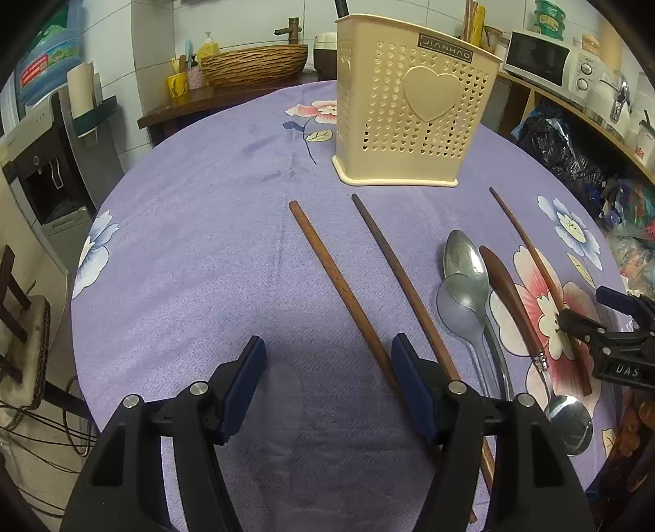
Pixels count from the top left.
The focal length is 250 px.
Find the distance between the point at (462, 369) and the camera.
12.1 centimetres
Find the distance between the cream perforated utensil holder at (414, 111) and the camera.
16.5 centimetres
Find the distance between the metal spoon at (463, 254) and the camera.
15.0 centimetres
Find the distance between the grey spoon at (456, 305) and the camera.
13.3 centimetres
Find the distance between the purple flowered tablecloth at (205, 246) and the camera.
16.5 centimetres
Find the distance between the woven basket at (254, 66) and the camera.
53.9 centimetres
